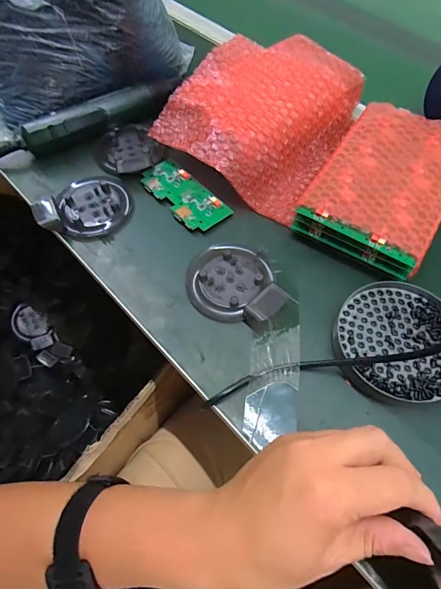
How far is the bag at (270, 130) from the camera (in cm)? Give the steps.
Endpoints: (345, 61), (253, 211)
Actual span ≈ 21.9 cm
Span in pixels = √((345 - 253)² + (211 - 61)²) = 176 px
Focal length ≈ 370 px
Depth = focal length · actual span / span in pixels = 370 · 21.9 / 176 = 46.0 cm
